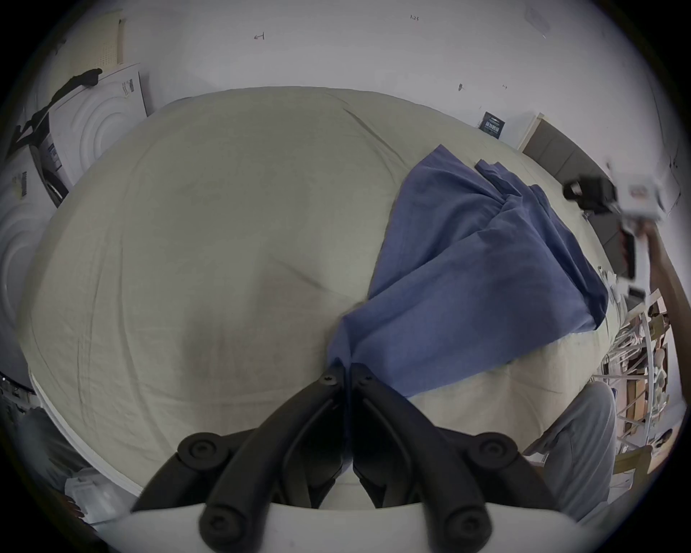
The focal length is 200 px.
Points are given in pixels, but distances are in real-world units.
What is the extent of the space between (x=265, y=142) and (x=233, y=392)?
304 millimetres

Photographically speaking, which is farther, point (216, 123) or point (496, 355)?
point (216, 123)

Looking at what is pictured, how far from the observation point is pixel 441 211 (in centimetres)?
20.0

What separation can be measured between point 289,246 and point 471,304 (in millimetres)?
154

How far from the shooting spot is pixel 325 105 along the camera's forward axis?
38.0 cm

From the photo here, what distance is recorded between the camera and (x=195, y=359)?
0.104 meters

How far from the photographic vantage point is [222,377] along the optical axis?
10.3 centimetres

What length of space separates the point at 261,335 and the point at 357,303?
69 mm

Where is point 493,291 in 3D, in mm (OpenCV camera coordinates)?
(127, 12, 146)

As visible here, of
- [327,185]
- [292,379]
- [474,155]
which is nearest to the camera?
[292,379]

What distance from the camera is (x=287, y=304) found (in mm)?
135

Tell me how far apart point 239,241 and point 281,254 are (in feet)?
0.131

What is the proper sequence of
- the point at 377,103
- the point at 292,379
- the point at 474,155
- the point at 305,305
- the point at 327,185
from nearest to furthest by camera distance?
the point at 292,379 < the point at 305,305 < the point at 327,185 < the point at 474,155 < the point at 377,103

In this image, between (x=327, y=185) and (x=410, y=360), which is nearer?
(x=410, y=360)

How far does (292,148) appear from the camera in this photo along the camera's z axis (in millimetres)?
237

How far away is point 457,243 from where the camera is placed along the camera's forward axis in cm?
16.7

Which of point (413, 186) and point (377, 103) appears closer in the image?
point (413, 186)

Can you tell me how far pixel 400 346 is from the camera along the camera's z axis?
12.5 cm

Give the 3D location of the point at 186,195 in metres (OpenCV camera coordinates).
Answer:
(-0.177, -0.091, 0.170)

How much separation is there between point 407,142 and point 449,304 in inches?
12.62

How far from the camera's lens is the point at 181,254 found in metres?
0.137

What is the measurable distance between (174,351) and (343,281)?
0.134m

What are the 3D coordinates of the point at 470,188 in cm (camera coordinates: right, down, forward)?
(17.7, -12.7, 23.9)
